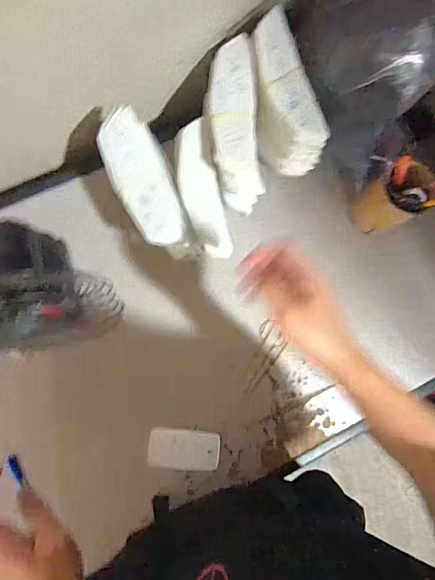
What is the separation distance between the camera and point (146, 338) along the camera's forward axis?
64.6 cm

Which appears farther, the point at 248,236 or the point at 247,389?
the point at 248,236

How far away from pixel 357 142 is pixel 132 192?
334mm

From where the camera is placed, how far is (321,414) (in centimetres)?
62.7

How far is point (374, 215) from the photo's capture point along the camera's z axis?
2.116 ft

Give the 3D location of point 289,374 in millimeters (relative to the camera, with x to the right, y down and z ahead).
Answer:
(108, 130, 627)

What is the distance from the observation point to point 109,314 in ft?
1.456

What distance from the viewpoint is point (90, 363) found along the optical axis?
60.6 cm

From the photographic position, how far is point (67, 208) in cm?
62.0

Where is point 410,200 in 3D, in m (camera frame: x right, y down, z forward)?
(0.275, -0.127, 0.608)

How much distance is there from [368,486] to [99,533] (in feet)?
1.476

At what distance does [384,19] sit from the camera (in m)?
0.535

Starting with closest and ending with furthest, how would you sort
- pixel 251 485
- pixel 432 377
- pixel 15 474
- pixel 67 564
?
pixel 67 564 → pixel 15 474 → pixel 251 485 → pixel 432 377

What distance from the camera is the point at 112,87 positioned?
57.9 centimetres

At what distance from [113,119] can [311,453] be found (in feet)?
1.812

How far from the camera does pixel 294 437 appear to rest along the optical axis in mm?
622

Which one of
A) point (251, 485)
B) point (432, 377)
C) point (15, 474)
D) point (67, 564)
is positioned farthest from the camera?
point (432, 377)

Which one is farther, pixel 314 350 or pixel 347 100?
pixel 347 100

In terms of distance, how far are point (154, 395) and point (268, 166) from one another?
40.6cm

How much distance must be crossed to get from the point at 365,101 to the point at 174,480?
1.944 ft

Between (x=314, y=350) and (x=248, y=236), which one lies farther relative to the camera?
(x=248, y=236)

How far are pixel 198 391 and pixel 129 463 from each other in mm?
148

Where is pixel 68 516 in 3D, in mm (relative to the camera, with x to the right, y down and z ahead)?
(-205, 313, 546)
